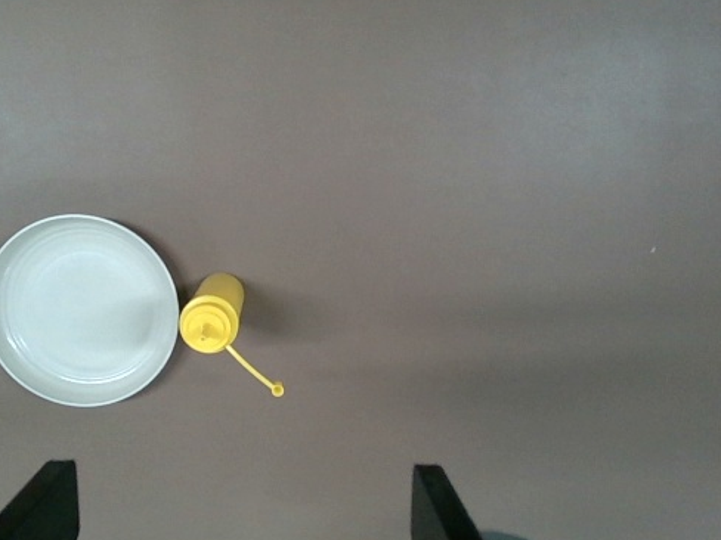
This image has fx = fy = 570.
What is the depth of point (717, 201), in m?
0.594
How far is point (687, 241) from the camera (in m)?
0.600
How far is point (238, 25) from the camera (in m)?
0.559
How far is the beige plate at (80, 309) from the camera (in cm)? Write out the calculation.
True size ≈ 19.8 cm
Edge pixels: (68, 404), (90, 215)
Size in pixels = √((90 − 68)² + (404 − 215)²) = 190 px
Depth = focal length × true size ÷ size in pixels = 570 × 19.8 ÷ 190 = 59.4 cm
